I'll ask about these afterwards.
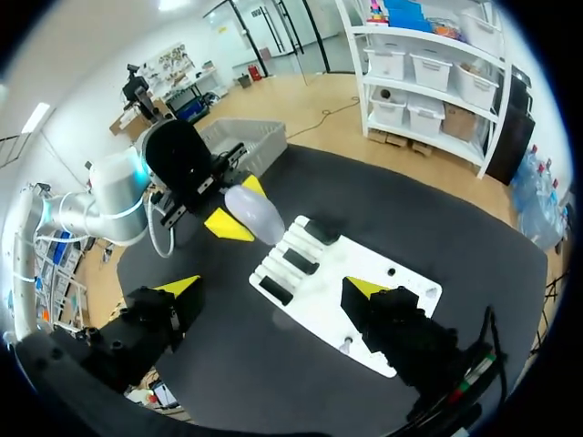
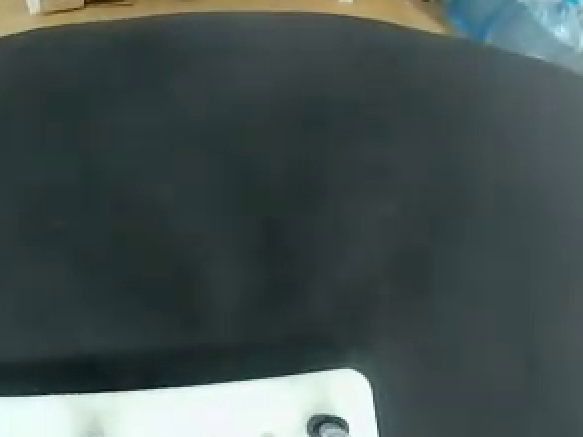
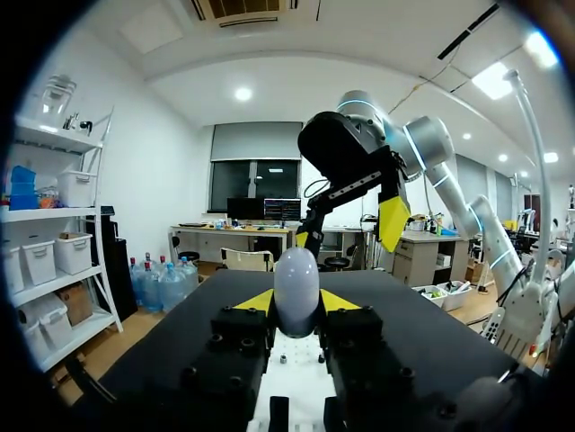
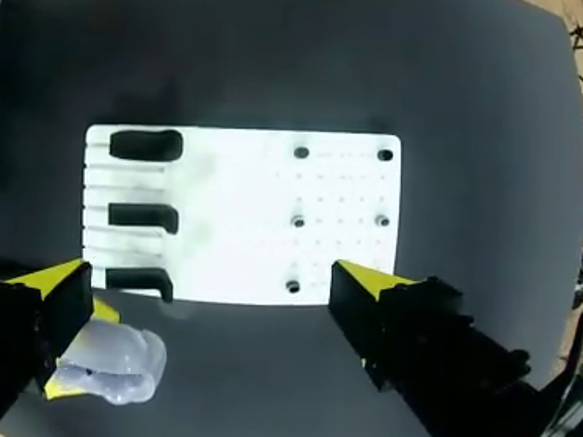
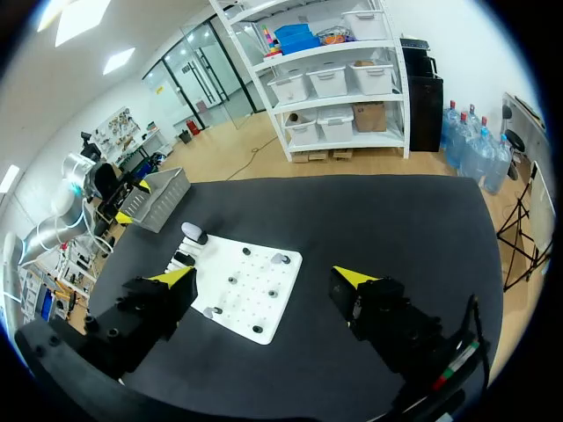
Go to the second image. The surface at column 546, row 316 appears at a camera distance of 17.4 cm.
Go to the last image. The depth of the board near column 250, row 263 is 31.5 cm.
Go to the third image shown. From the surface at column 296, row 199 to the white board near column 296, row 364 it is 258.9 cm.
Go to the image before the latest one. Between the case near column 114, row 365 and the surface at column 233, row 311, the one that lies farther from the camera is the surface at column 233, row 311.
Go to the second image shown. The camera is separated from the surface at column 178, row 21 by 20.9 cm.
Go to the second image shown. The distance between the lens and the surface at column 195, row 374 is 13.8 cm.
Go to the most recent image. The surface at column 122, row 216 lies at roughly 32.2 cm from the camera.
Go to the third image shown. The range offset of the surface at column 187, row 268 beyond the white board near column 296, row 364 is 136.7 cm.
